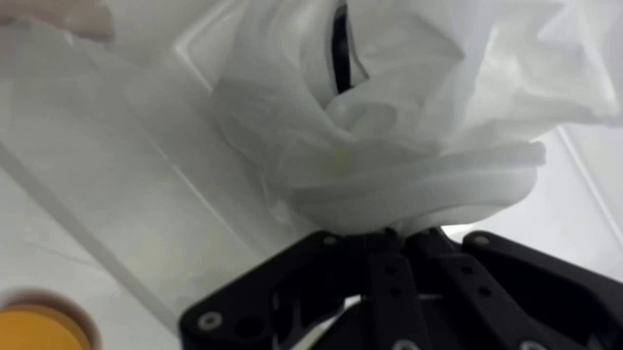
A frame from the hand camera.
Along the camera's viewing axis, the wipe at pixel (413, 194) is 125 mm out.
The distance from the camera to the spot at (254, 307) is 90 mm.
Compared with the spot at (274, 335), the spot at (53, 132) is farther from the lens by 112 mm.
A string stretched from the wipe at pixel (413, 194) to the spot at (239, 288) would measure 66 mm.
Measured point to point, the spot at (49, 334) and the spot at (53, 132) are 131 mm apart.
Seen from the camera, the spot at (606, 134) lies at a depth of 211 mm.
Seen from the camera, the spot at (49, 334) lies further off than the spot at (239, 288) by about 132 mm.
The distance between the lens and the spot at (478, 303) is 84 mm.
